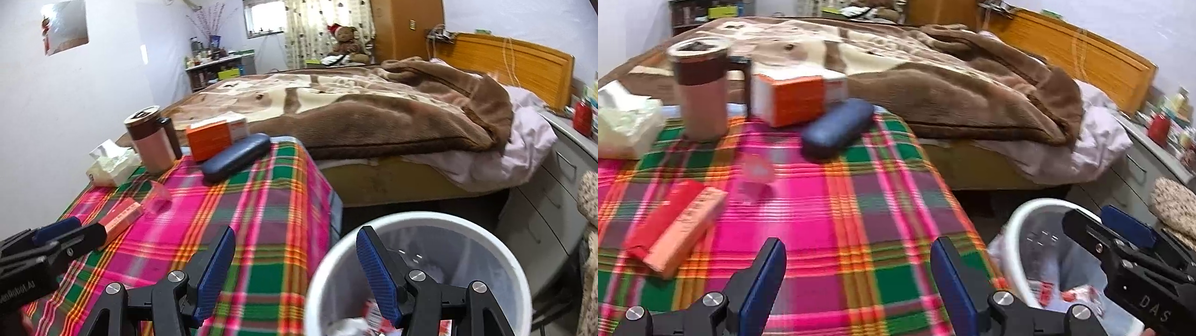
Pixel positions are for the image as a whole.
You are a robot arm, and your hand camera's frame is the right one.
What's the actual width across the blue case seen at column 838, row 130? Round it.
around 6 cm
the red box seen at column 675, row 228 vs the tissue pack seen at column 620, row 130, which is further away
the tissue pack
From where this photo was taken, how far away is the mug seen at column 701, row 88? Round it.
around 31 cm
